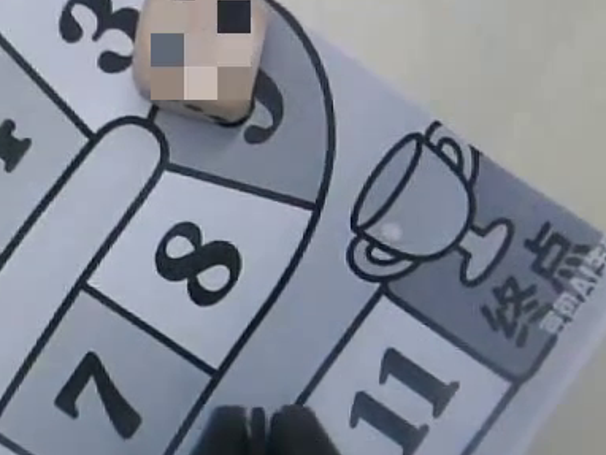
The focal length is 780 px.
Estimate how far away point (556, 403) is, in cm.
21.8
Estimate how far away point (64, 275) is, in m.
0.210
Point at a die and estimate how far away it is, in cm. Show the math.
Pixel: (194, 46)
Edges: (135, 32), (260, 55)
Size in pixels = √((260 − 135)² + (55 − 32)²) = 127 px
Actual size ≈ 3.0 cm
Distance = focal length × actual size ÷ size in pixels = 780 × 3.0 ÷ 127 = 18.4 cm
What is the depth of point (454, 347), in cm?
21.6
